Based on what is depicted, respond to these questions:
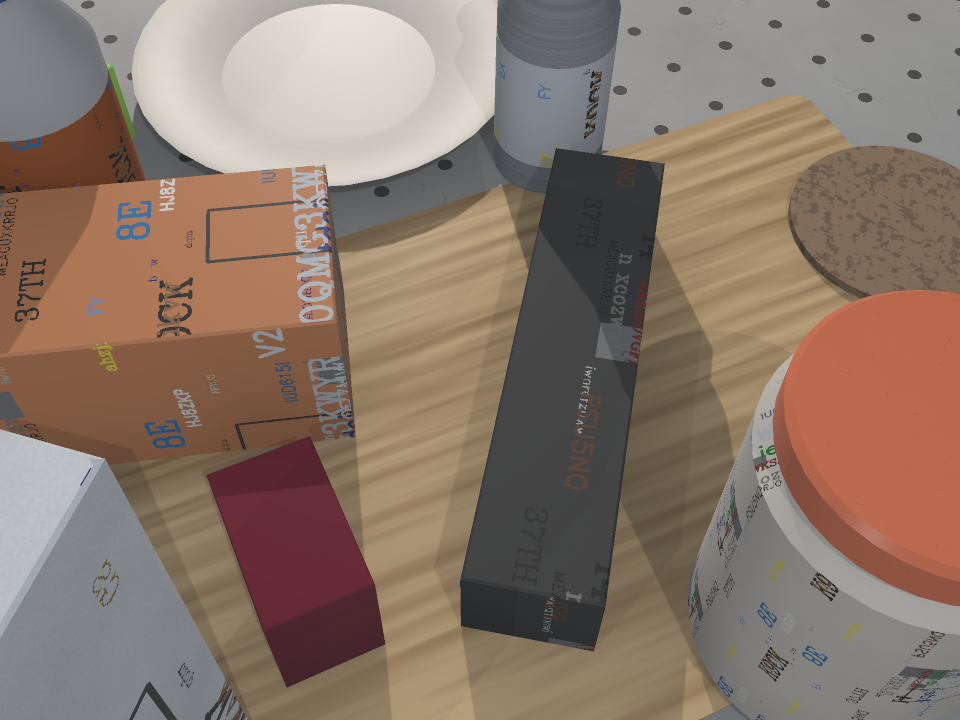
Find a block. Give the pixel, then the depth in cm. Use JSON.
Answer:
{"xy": [298, 560], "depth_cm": 30.2}

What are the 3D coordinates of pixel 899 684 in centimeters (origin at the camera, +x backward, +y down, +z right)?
(-26.1, 8.0, 10.3)

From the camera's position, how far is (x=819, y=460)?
9.31 inches

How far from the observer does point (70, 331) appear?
1.055 feet

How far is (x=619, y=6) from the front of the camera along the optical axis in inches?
15.75

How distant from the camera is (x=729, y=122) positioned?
1.568ft

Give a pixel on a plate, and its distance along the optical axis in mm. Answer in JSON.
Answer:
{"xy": [317, 82], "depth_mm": 487}

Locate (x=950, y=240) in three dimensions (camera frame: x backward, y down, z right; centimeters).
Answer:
(-43.2, -4.8, 19.1)

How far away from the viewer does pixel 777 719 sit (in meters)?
0.306

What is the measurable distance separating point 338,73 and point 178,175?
0.294 feet

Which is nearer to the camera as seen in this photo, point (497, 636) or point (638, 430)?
point (497, 636)

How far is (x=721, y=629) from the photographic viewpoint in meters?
0.304

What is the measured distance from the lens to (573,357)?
0.356m

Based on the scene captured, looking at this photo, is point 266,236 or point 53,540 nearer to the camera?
point 53,540

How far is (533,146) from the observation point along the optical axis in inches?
16.97

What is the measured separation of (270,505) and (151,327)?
0.066 meters

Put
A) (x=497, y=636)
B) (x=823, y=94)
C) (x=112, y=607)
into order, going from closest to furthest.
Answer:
(x=112, y=607), (x=497, y=636), (x=823, y=94)

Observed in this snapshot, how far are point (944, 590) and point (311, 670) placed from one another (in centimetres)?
18.5

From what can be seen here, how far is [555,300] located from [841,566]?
156 millimetres
